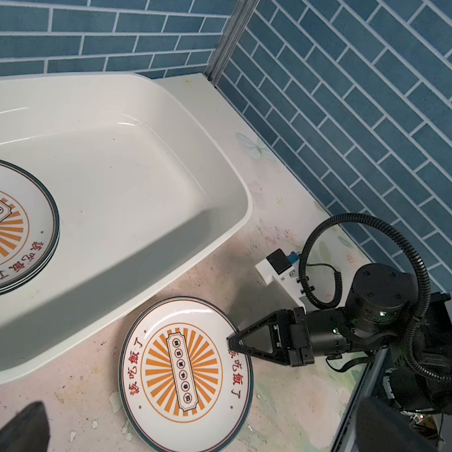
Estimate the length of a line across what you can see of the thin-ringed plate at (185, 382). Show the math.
Physical size ≈ 16.9 cm
Opposite edges: (123, 404), (243, 354)
Apparent size = √((243 - 123)² + (404 - 354)²) = 130 px
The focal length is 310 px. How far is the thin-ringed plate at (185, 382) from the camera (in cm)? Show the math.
Distance from the camera = focal length · physical size / apparent size = 310 · 16.9 / 130 = 40.3 cm
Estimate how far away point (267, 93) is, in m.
0.834
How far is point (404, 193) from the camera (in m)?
0.715
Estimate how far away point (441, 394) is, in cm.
45.6
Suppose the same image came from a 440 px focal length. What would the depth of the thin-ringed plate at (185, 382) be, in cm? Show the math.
Distance from the camera = focal length · physical size / apparent size = 440 · 16.9 / 130 = 57.2 cm
